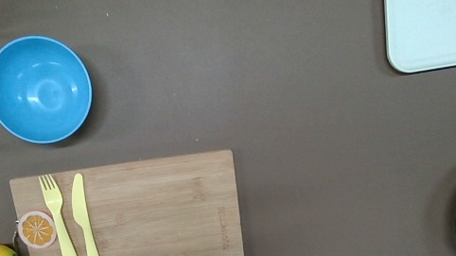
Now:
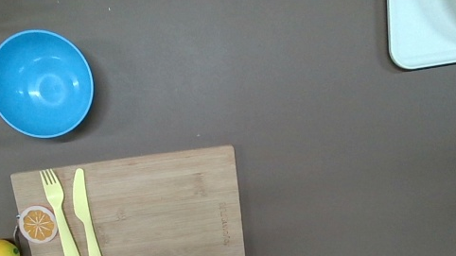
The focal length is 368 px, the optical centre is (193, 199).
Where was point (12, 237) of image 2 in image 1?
[11, 243]
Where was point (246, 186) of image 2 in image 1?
[245, 190]
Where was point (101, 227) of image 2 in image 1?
[100, 232]
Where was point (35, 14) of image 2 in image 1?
[34, 20]
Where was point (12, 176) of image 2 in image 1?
[11, 181]
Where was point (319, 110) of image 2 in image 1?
[317, 113]
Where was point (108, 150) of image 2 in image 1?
[107, 155]
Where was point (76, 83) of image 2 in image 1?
[74, 89]
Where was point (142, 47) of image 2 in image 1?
[140, 52]
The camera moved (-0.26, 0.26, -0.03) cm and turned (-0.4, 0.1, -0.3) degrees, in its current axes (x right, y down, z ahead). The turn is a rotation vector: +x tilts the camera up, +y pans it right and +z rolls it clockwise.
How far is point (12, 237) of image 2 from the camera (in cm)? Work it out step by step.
Same point in image 1: (11, 243)
Lens distortion: small
Corrected for the turn = (11, 243) rotated by (0.4, -0.1, 0.3) degrees = (10, 239)
Shift in x = 10 - 12 = -2 px, too small to triangulate
Estimated depth ≈ 56.1 cm
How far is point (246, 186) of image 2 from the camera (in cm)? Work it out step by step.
Same point in image 1: (245, 190)
Lens distortion: small
Corrected for the turn = (245, 190) rotated by (0.4, -0.1, 0.3) degrees = (244, 188)
Shift in x = 244 - 246 = -2 px, too small to triangulate
Estimated depth ≈ 56.4 cm
